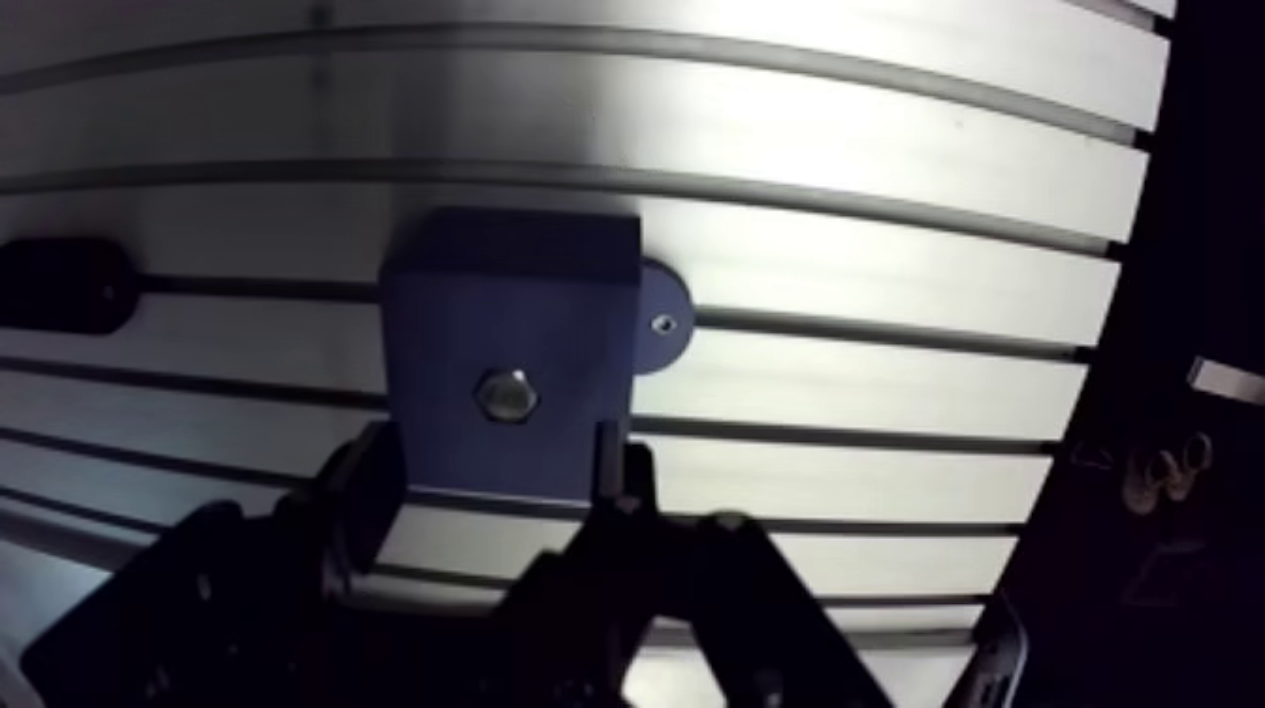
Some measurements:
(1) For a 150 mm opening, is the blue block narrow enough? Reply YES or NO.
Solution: YES
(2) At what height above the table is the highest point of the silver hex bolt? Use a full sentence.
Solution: Measured up from the table, the highest point of the silver hex bolt is at 72 mm.
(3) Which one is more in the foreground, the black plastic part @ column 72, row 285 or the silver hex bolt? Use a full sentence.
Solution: Between the black plastic part @ column 72, row 285 and the silver hex bolt, the one that comes first in depth is the silver hex bolt.
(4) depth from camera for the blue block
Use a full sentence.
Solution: The blue block has a depth from the camera of 196 mm.
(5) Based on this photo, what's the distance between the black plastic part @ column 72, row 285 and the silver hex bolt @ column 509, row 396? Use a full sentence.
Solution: distance from the black plastic part @ column 72, row 285 to the silver hex bolt @ column 509, row 396 is roughly 228 mm
